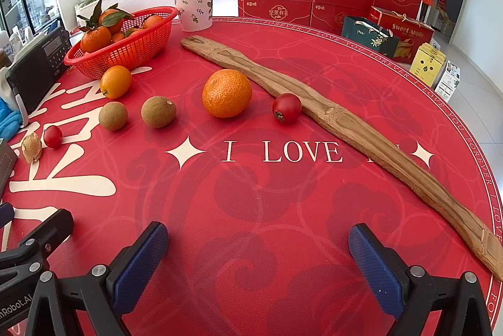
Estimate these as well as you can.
the red fruit near (x=286, y=107) est. width: 2.1 centimeters
estimated 3D distance, the green-brown fruit near (x=158, y=110) to the red fruit near (x=286, y=107): 9.2 centimeters
